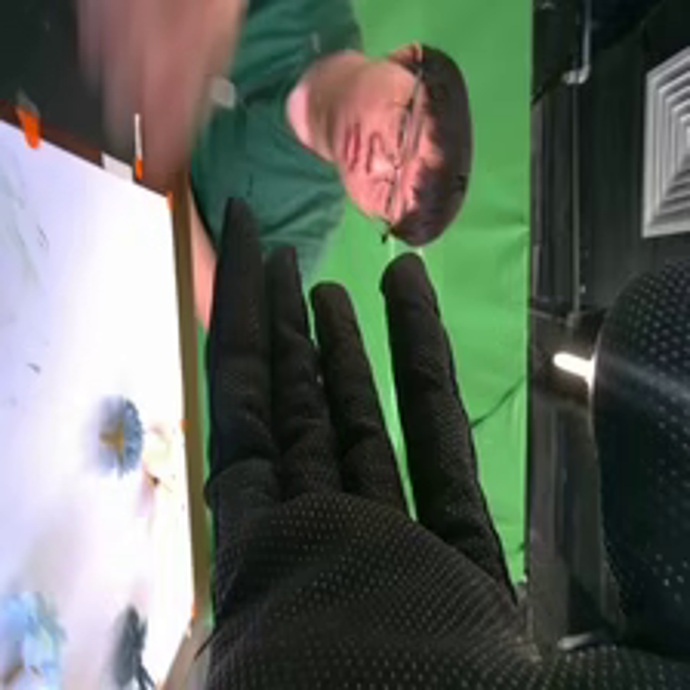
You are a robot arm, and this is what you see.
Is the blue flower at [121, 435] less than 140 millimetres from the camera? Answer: No
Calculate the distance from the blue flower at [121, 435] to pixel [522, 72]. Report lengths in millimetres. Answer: 1527 millimetres
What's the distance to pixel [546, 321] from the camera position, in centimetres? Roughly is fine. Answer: 248 centimetres
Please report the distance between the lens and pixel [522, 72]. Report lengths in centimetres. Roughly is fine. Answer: 136 centimetres
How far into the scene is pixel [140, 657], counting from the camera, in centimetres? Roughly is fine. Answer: 30 centimetres
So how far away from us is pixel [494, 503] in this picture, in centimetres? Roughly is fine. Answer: 143 centimetres
